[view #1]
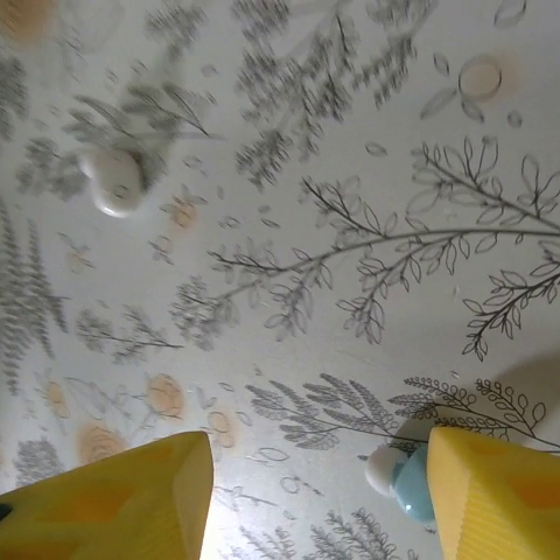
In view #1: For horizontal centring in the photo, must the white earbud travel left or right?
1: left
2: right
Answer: 2
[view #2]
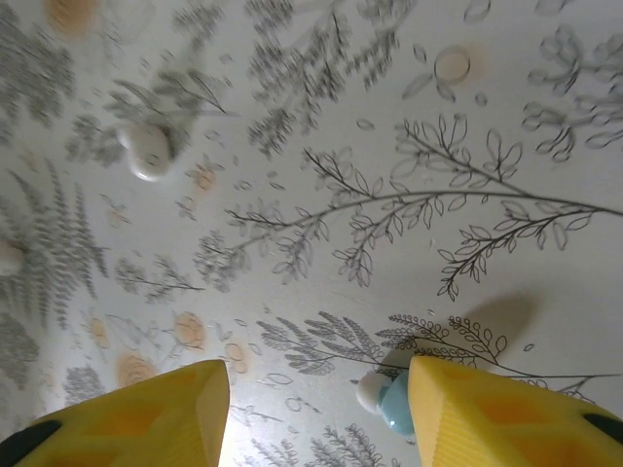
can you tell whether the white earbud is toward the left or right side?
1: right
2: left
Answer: 2
